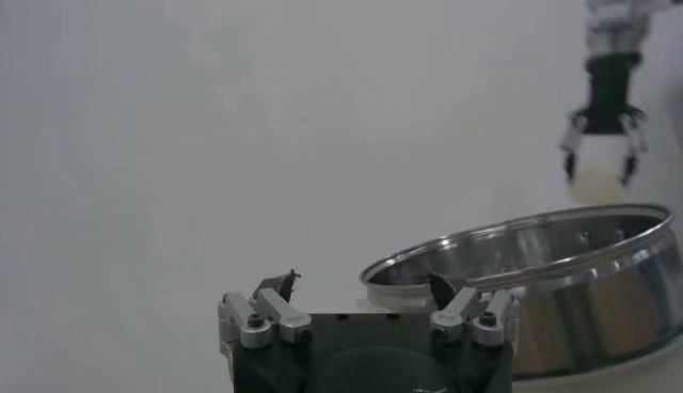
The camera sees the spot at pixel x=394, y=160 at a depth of 26.0 inches.
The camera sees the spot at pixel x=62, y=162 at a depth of 20.3 inches.
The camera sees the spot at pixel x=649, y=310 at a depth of 9.0 inches.
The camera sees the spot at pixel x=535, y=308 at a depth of 9.1 inches.
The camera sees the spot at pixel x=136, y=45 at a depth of 21.4 inches.
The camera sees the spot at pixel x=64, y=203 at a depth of 20.3 inches.
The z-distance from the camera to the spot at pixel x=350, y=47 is 25.2 inches.
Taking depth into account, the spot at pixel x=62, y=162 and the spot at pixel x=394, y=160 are 21.0 inches apart.
